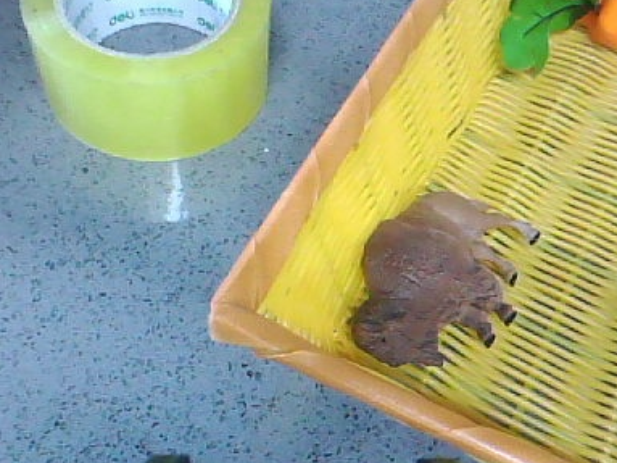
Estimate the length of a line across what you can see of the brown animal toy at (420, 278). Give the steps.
Physical size ≈ 5.9 cm
Endpoints: (362, 261), (515, 308)
Size in the image = sqrt((515 - 362)^2 + (308 - 261)^2) = 160 px
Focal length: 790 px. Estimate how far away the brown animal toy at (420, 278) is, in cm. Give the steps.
Depth = focal length * physical size / size in the image = 790 * 5.9 / 160 = 29.1 cm
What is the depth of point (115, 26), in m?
0.408
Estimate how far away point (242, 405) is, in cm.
31.0
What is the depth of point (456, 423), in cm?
22.6
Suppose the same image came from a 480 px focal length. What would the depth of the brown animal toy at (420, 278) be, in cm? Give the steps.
Depth = focal length * physical size / size in the image = 480 * 5.9 / 160 = 17.7 cm
